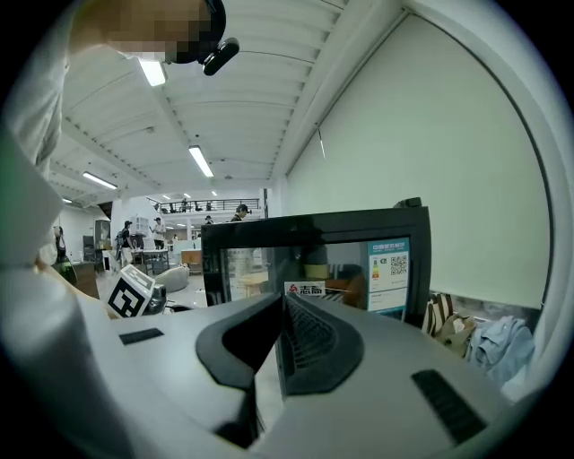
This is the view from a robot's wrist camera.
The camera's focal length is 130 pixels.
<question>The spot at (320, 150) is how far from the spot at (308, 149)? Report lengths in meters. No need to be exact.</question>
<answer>Roughly 0.43 meters.</answer>
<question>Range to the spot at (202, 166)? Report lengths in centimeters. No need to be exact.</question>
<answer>Roughly 236 centimeters.</answer>
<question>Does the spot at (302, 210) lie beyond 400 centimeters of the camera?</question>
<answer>No.</answer>
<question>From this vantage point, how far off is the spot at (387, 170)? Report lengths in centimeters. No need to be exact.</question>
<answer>Roughly 83 centimeters.</answer>
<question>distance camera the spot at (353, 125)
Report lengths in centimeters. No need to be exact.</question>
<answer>Roughly 104 centimeters.</answer>
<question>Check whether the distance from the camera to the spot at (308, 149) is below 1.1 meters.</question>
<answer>No.</answer>
